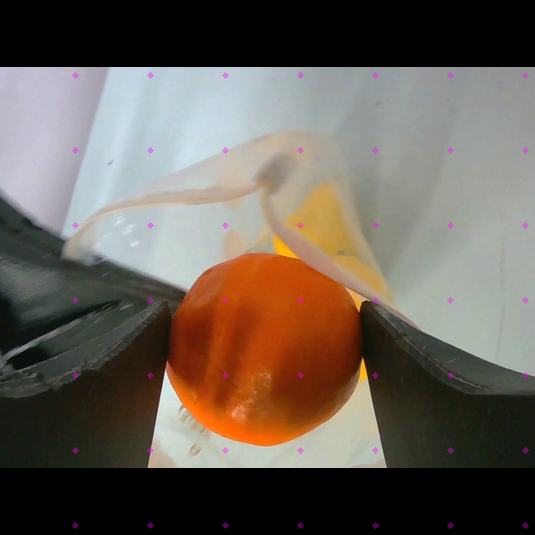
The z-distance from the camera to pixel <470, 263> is 293 mm.
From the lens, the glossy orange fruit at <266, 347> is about 114 mm away.
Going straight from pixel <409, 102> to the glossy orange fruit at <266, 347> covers 325 mm.
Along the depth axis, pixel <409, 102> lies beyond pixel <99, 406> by 259 mm.
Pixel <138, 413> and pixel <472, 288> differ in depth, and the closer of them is pixel <138, 413>.
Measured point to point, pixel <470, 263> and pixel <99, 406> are 295 mm apart.
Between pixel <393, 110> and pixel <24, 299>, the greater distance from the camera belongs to pixel <393, 110>.
